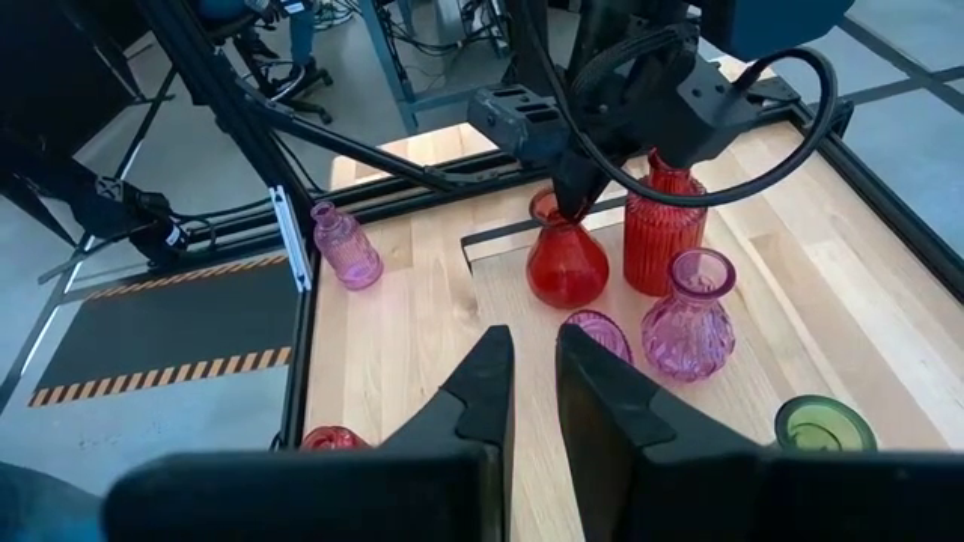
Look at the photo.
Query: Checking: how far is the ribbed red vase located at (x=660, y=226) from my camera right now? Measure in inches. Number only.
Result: 13.9
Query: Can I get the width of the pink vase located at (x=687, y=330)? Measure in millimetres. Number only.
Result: 51
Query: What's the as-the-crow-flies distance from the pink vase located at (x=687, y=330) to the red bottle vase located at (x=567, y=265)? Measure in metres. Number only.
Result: 0.109
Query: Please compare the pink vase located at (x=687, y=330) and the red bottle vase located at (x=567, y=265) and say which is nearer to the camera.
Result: pink vase
